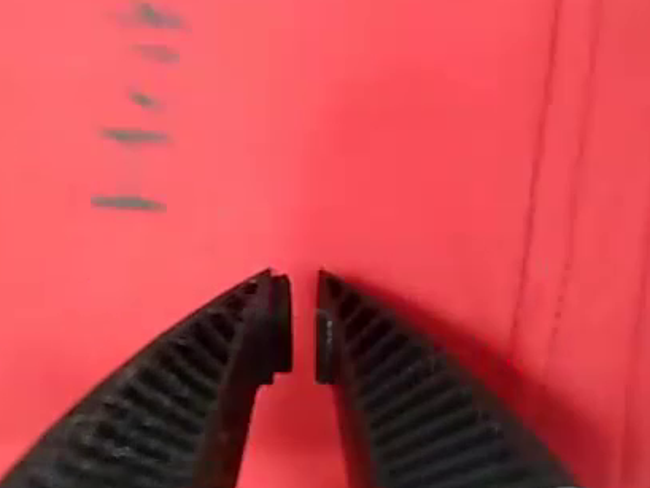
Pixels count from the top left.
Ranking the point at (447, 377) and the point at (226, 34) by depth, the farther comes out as the point at (226, 34).
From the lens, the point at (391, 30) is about 159 millimeters away.
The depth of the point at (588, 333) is 152 millimeters.
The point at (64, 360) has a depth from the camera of 155 millimeters.
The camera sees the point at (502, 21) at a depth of 156 millimeters.
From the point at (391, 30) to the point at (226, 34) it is 38 millimeters.
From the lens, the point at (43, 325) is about 155 millimeters away.
